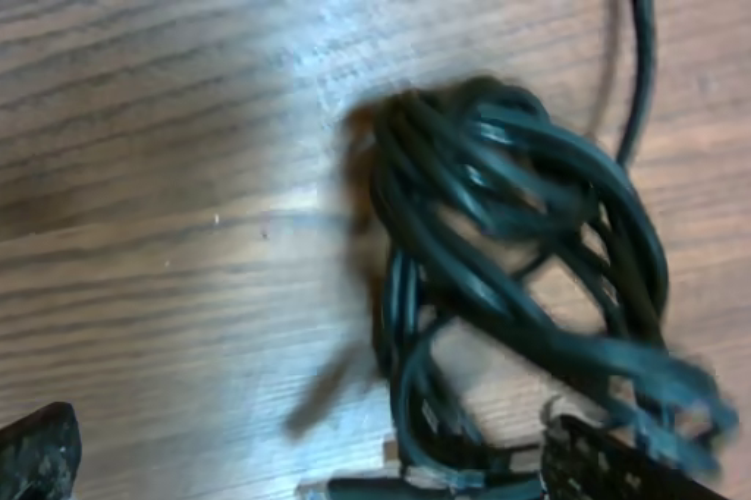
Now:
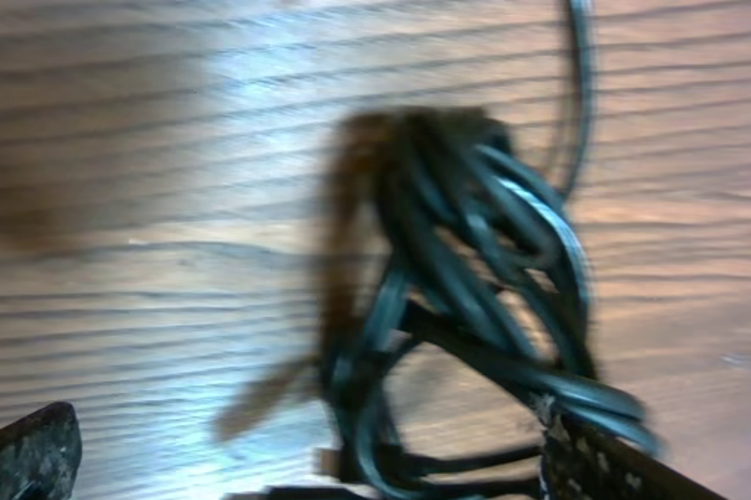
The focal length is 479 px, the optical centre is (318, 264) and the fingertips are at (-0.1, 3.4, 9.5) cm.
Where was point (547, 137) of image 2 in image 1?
[596, 73]
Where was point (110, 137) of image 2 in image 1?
[187, 122]
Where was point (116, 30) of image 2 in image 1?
[180, 23]
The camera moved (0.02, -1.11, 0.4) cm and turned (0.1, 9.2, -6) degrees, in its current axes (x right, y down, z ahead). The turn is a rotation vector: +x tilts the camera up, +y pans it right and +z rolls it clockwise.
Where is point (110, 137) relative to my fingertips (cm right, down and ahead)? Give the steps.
Same point in image 1: (187, 122)
Lens distortion: small
Corrected for the turn = (187, 122) rotated by (-0.1, -9.2, 6) degrees = (117, 97)
Shift in y = 97 − 137 = -40 px
Pixels from centre = 97 − 264 = -167 px
Depth = (focal length × move down − pixels from centre × move ahead) / shift = (479 × (-1.11) − (-167) × 0.4) / (-40) = (-531.69 − (-66.8)) / (-40) = -464.89 / (-40) = 11.6 cm
Right of the camera = (x − centre x) × depth / focal length = (110 − 318) × 11.6 / 479 = -5.0 cm
Down from the camera = (y − centre y) × depth / focal length = (137 − 264) × 11.6 / 479 = -3.1 cm
Offset = (right, down, depth) − fingertips = (-5.0, -3.1, 11.6) − (-0.1, 3.4, 9.5) = (-4.9, -6.5, 2.1) cm
Between the fingers? no
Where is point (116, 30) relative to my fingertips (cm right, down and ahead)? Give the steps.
Same point in image 1: (180, 23)
Lens distortion: small
Corrected for the turn = (180, 23) rotated by (-0.1, -9.2, 6) degrees = (120, -8)
Shift in y = -8 − 30 = -38 px
Pixels from centre = -8 − 264 = -272 px
Depth = (focal length × move down − pixels from centre × move ahead) / shift = (479 × (-1.11) − (-272) × 0.4) / (-38) = (-531.69 − (-108.8)) / (-38) = -422.89 / (-38) = 11.1 cm
Right of the camera = (x − centre x) × depth / focal length = (116 − 318) × 11.1 / 479 = -4.7 cm
Down from the camera = (y − centre y) × depth / focal length = (30 − 264) × 11.1 / 479 = -5.4 cm
Offset = (right, down, depth) − fingertips = (-4.7, -5.4, 11.1) − (-0.1, 3.4, 9.5) = (-4.6, -8.8, 1.6) cm
Between the fingers? no
